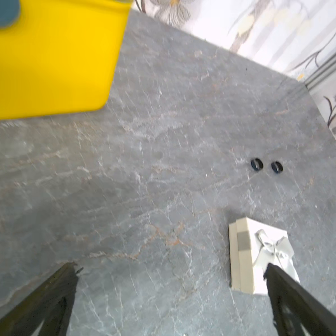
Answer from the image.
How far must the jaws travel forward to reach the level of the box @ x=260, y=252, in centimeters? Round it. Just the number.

8

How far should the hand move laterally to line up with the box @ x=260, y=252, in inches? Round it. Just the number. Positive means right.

4

